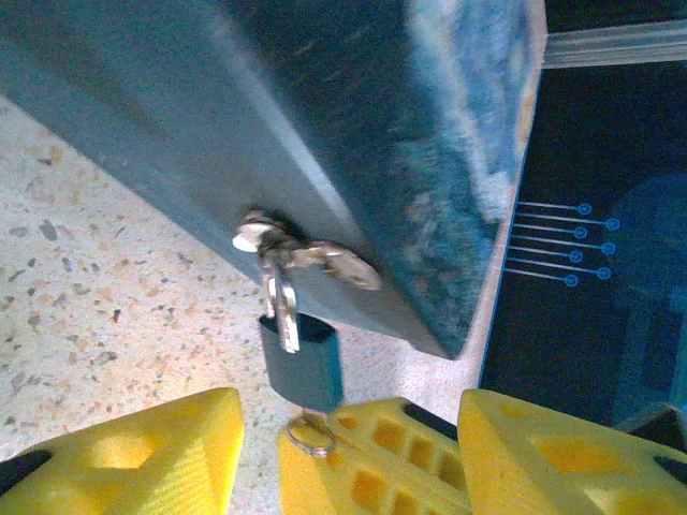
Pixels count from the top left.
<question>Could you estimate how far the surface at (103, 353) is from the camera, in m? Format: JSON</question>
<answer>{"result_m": 0.115}</answer>
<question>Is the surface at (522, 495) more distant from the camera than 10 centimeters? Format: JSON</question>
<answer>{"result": false}</answer>
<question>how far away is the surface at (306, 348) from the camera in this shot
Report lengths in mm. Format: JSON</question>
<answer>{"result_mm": 108}</answer>
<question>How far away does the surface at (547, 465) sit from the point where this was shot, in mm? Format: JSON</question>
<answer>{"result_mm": 61}</answer>
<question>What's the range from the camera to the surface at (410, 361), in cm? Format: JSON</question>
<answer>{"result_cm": 33.3}</answer>
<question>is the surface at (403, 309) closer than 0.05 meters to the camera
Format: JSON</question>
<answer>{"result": false}</answer>
